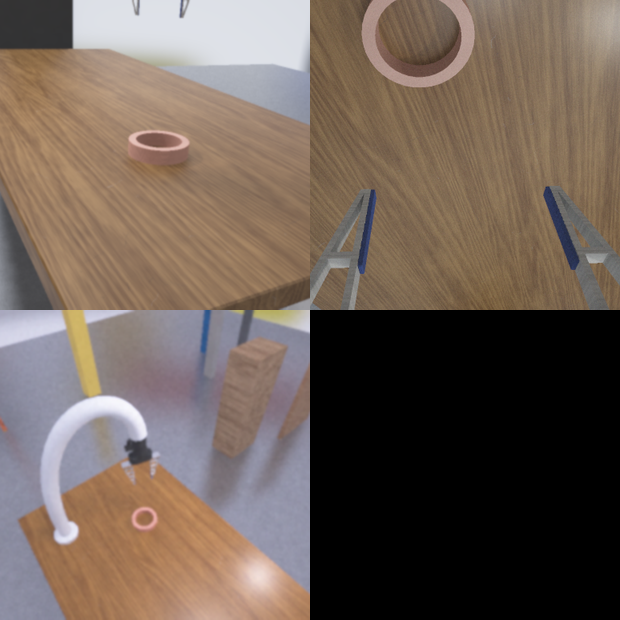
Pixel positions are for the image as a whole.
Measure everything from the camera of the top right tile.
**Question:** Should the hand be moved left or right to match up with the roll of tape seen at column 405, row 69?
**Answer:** Left

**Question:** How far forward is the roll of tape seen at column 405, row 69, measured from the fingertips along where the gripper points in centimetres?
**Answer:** 20.6 cm

